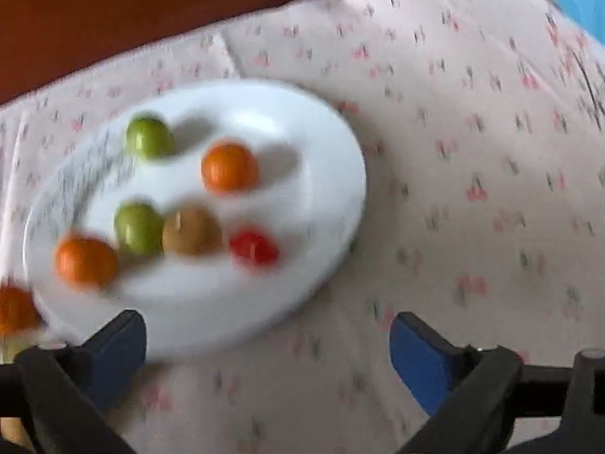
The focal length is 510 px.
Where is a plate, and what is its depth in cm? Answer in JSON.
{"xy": [202, 303], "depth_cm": 24.4}
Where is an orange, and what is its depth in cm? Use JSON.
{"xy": [229, 167], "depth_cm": 27.9}
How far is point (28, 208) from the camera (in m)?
0.332
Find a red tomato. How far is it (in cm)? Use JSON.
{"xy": [252, 245], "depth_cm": 24.4}
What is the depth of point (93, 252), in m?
0.255
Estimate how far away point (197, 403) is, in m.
0.216
